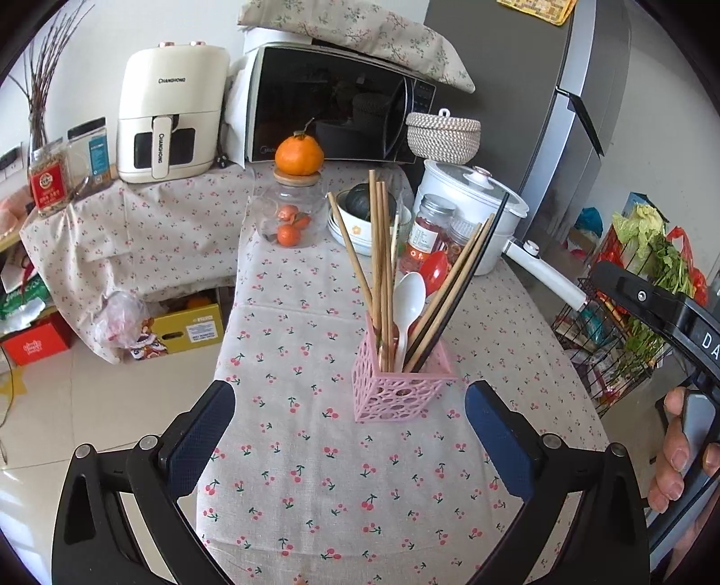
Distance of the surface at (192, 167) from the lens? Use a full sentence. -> The camera is separated from the surface at (192, 167) by 0.450 m.
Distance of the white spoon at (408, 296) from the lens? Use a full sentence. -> The camera is separated from the white spoon at (408, 296) by 0.256 m.
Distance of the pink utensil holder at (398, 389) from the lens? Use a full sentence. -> The camera is separated from the pink utensil holder at (398, 389) by 0.242 m.
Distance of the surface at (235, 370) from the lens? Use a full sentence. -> The camera is separated from the surface at (235, 370) by 0.298 m.
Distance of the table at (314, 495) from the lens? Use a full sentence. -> The camera is separated from the table at (314, 495) by 0.215 m.
